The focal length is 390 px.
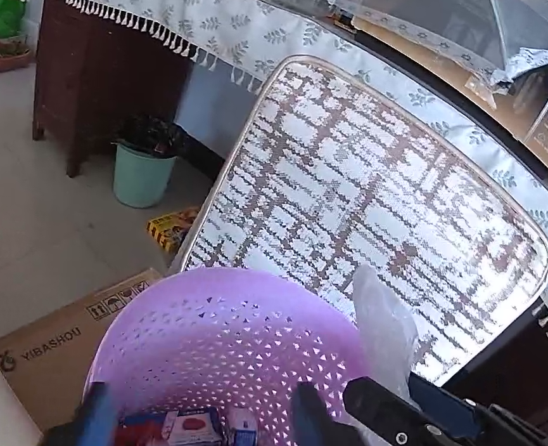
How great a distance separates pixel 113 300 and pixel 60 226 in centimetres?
88.4

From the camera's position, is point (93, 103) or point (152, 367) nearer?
point (152, 367)

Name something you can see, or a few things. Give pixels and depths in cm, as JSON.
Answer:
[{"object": "fringed leaf-print cloth", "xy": [206, 7], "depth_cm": 80.4}]

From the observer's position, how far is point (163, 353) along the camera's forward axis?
0.280 metres

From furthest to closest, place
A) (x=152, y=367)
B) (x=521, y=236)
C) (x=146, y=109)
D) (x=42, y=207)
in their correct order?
(x=146, y=109), (x=42, y=207), (x=521, y=236), (x=152, y=367)

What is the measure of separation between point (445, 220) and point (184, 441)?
0.354 metres

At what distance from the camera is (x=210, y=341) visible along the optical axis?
30.0cm

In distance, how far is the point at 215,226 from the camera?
1.810 feet

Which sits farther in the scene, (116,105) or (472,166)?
(116,105)

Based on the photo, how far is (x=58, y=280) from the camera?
1051mm

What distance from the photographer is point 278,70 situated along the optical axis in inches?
18.53

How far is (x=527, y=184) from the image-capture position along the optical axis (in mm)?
575

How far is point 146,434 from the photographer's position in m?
0.303

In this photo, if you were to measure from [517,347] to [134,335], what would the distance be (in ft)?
4.354

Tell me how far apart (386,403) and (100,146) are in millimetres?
1546

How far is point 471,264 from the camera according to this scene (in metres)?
0.401

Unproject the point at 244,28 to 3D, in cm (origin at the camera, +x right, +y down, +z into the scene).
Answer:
(-4.7, -42.9, 77.9)

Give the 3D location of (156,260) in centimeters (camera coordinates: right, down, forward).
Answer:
(-39.5, 12.2, 126.4)
